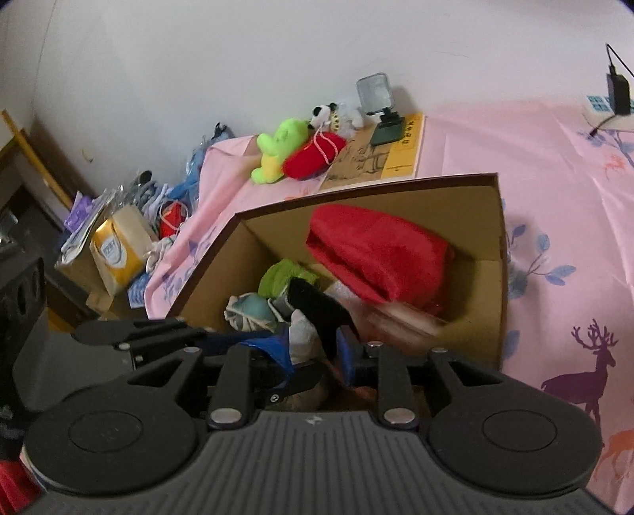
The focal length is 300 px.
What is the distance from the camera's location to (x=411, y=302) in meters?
0.207

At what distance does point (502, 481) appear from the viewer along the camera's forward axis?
1.41 inches

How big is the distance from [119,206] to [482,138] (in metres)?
0.966

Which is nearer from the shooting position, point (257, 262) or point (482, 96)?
point (257, 262)

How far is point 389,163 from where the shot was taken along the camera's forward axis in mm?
475

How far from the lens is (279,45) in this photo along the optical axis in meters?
0.542

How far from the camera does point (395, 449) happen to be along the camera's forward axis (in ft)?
0.166

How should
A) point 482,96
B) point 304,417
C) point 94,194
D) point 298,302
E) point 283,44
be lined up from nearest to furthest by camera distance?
1. point 304,417
2. point 298,302
3. point 482,96
4. point 283,44
5. point 94,194

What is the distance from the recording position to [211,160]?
718 millimetres

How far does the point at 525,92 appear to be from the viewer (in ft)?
1.339

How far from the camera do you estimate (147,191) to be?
83.3 cm

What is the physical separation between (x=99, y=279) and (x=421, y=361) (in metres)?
1.150

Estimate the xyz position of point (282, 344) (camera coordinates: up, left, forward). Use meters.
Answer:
(-0.034, 0.014, 0.118)

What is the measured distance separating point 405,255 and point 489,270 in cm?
11.5

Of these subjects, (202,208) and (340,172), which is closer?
(340,172)

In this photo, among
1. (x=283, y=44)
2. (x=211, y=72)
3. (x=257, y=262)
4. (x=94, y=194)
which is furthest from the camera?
(x=94, y=194)

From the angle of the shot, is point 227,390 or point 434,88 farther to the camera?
point 434,88

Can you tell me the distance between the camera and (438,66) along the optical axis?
1.517 feet

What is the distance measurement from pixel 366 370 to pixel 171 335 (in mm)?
132

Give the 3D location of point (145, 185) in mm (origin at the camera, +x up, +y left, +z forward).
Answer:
(243, 557, 830)

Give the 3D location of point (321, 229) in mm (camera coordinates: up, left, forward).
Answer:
(29, -6, 273)

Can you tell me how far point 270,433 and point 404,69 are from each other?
0.648 metres

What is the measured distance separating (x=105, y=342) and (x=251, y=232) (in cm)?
27.0
